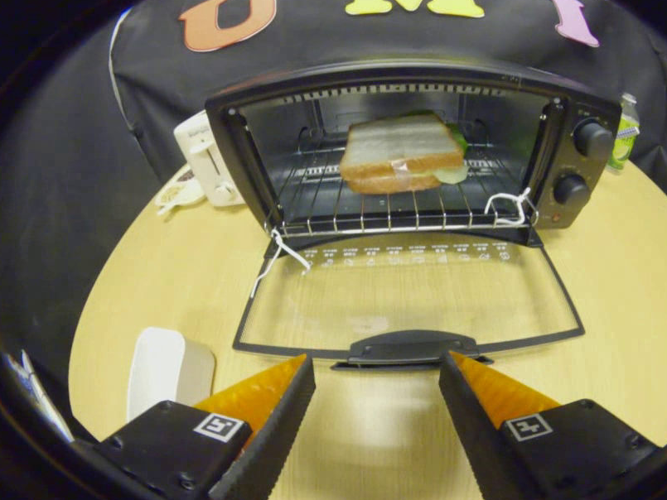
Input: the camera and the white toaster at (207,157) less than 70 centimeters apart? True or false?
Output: True
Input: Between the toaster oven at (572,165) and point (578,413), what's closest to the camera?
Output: Point (578,413) is in front.
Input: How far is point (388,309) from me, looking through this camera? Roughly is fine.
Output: That's 21 centimeters.
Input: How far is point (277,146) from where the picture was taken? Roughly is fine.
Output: Looks like 24 centimeters.
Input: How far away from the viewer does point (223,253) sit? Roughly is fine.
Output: I'd say 31 centimeters.
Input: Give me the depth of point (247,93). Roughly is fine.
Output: Roughly 14 centimeters from the viewpoint.
